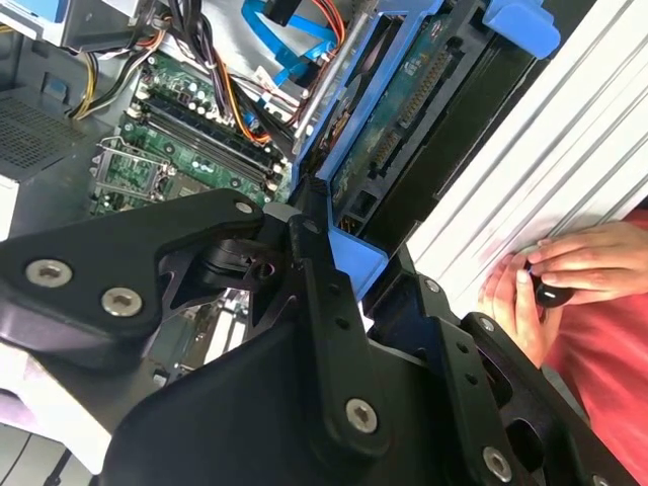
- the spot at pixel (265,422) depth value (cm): 6.3
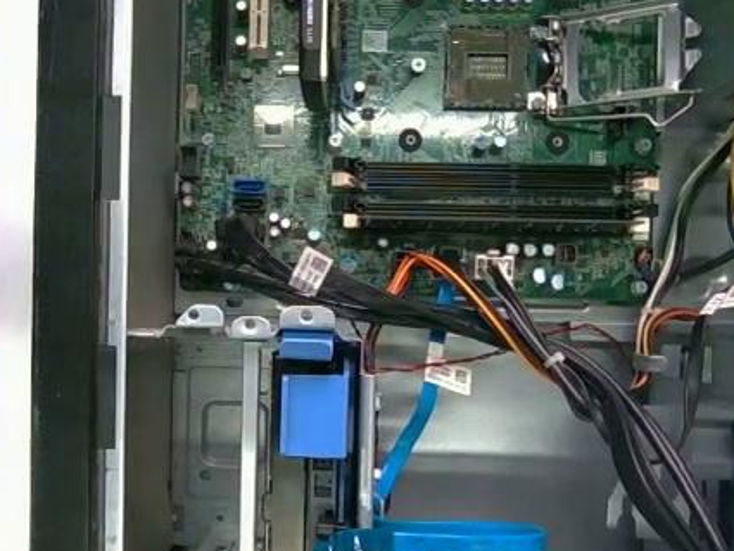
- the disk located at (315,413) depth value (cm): 21.4
